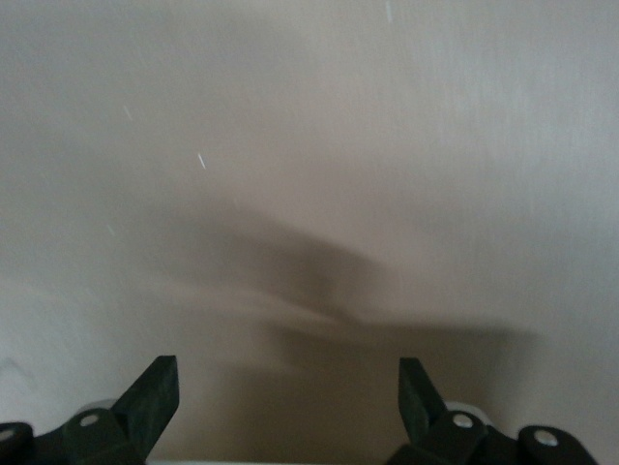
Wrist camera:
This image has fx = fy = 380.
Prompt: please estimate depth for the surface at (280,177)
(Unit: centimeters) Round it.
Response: 17 cm

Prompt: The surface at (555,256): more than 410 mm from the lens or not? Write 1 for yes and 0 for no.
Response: 0

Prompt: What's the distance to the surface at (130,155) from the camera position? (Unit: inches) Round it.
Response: 6 in

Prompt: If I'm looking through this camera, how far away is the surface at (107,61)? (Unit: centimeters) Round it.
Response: 15 cm

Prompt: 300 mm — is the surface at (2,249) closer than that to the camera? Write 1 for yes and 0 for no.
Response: 1

